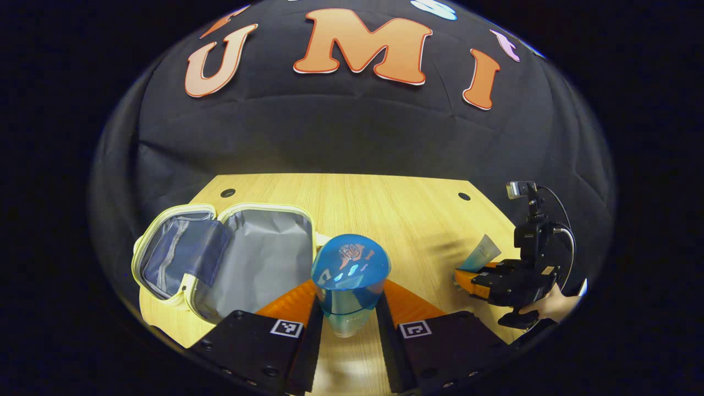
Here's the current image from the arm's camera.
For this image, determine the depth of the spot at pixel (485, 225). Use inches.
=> 18.6 in
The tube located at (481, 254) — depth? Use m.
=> 0.244 m
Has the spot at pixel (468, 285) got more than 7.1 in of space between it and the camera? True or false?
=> true
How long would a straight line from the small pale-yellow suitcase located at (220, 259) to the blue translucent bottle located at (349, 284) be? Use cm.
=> 35.0 cm
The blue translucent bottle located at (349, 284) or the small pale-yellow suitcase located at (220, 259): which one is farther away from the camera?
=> the small pale-yellow suitcase
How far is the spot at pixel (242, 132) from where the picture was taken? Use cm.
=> 46.6 cm
